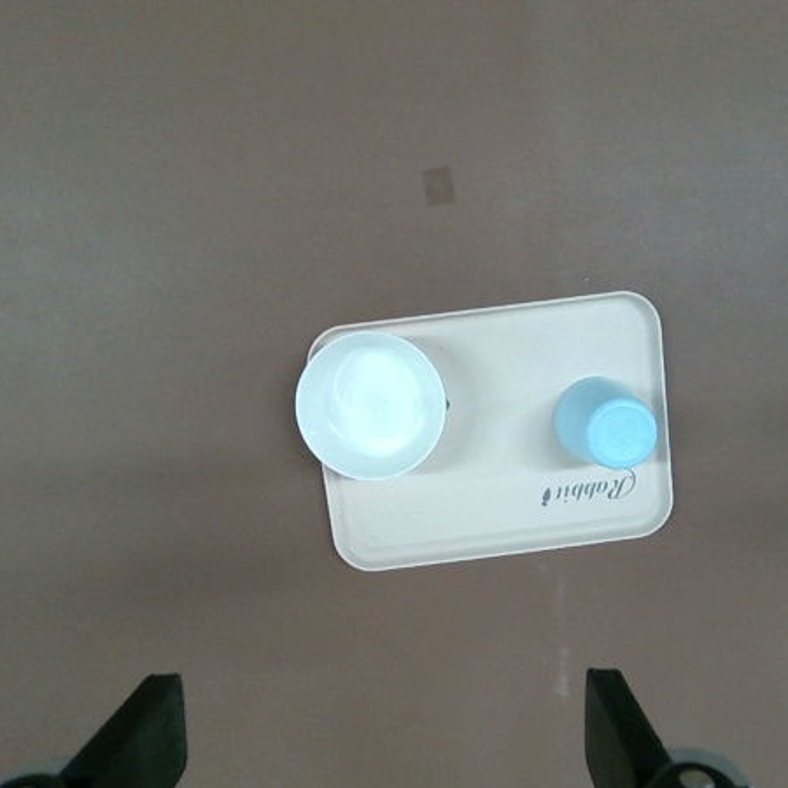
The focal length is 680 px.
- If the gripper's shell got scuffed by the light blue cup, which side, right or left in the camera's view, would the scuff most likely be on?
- right
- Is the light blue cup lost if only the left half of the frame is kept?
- yes
